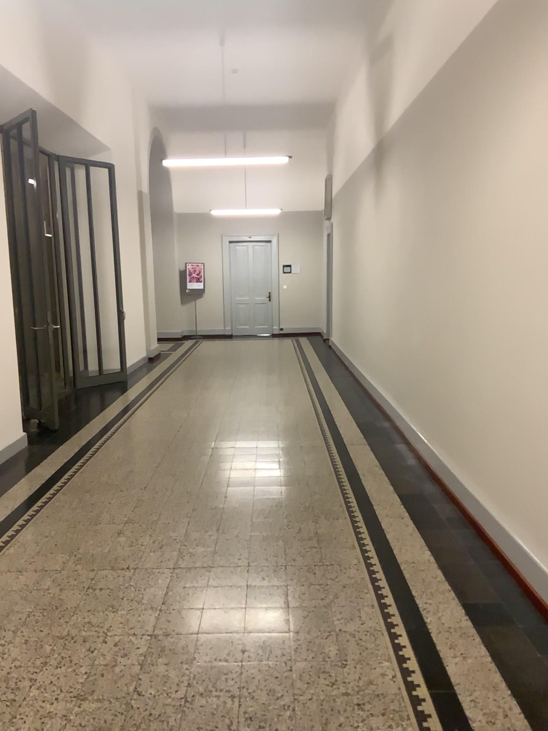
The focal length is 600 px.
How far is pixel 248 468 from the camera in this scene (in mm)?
4758

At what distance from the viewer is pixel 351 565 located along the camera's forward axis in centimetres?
320

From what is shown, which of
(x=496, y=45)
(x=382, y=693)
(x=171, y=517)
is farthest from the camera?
(x=171, y=517)

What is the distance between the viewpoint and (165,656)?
2465 millimetres

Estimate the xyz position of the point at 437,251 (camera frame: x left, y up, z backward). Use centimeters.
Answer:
(-124, 81, -459)

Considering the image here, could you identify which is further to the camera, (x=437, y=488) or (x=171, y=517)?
(x=437, y=488)

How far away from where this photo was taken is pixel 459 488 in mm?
4035

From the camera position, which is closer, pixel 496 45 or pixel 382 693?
pixel 382 693

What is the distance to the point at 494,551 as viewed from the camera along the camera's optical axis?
130 inches

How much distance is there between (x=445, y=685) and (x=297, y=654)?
0.59 m

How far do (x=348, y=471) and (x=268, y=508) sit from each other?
0.91 m

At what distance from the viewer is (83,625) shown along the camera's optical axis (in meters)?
2.69

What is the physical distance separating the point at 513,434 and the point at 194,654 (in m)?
1.85

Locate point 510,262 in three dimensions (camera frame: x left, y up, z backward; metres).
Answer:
(-1.23, 0.49, -3.11)

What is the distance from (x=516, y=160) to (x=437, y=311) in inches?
65.9

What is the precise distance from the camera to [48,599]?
9.57 feet

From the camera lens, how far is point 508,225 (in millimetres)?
3168

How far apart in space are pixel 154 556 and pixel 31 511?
112 cm

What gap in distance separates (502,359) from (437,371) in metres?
1.42

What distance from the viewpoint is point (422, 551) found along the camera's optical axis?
11.0 feet

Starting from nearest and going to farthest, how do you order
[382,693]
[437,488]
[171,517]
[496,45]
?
[382,693], [496,45], [171,517], [437,488]

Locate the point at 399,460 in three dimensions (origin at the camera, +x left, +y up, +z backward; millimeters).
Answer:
(-1045, -843, -4984)
